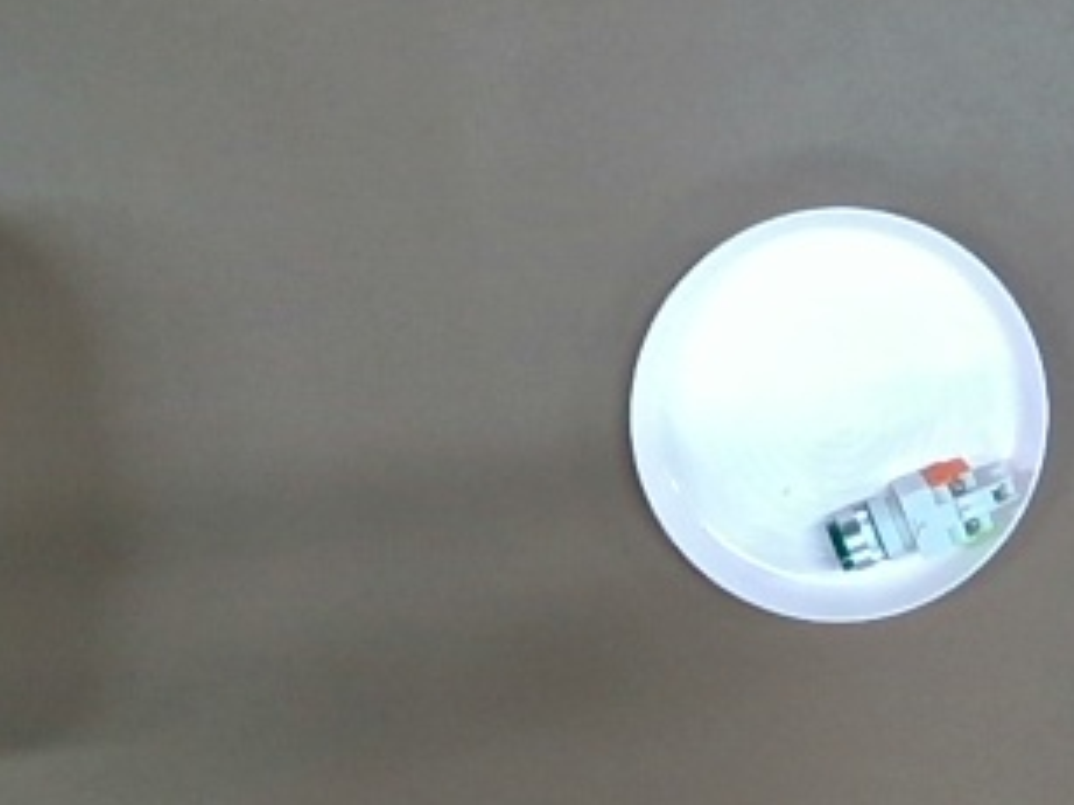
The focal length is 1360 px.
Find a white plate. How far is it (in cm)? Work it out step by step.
Position in the image: (841, 348)
Edges: (691, 562), (986, 268)
Span in pixels = sqrt((986 - 691)^2 + (562 - 268)^2) = 416 px
Physical span ≈ 18.5 cm
Depth = focal length * physical span / span in pixels = 1360 * 18.5 / 416 = 60.5 cm
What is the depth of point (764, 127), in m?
0.60
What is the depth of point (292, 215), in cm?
61.2
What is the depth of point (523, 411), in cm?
61.9
